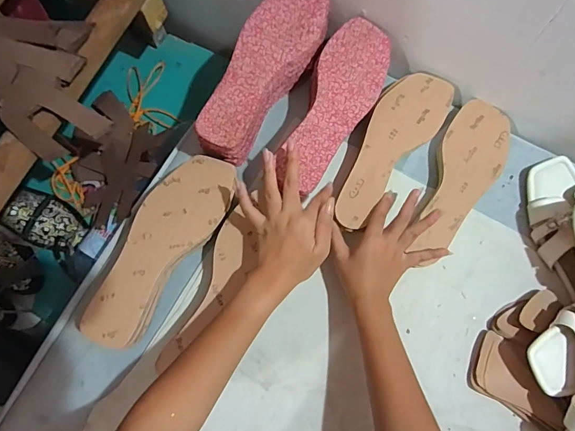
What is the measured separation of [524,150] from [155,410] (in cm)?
55.6

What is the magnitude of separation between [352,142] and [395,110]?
7.2 cm

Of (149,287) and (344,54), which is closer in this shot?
(149,287)

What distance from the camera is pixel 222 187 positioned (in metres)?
0.487

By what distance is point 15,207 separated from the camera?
2.048 ft

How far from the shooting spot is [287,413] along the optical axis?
18.35 inches

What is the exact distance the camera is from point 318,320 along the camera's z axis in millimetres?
494

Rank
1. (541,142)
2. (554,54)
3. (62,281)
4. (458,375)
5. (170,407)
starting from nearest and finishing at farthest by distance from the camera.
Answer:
(170,407) < (554,54) < (458,375) < (541,142) < (62,281)

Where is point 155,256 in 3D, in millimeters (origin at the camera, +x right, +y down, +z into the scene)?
(-151, 48, 462)

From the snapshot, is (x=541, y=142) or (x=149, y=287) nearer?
(x=149, y=287)

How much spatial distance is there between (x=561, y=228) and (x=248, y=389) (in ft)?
1.449

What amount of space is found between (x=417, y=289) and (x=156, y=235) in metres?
0.333

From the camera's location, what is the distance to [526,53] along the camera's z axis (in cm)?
44.0

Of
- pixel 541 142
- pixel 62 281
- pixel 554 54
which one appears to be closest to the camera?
pixel 554 54

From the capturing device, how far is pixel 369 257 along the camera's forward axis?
455 mm

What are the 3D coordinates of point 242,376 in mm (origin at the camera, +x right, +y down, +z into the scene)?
(-54, 196, 476)

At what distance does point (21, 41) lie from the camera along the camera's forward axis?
497 mm

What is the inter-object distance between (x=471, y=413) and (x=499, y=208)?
269 mm

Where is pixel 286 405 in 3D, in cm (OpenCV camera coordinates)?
(-0.1, 23.0, 46.9)

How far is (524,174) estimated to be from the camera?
52.8cm

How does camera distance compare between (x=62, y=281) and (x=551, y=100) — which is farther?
(x=62, y=281)

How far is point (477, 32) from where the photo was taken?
0.448 meters

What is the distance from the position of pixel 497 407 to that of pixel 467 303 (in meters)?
0.128
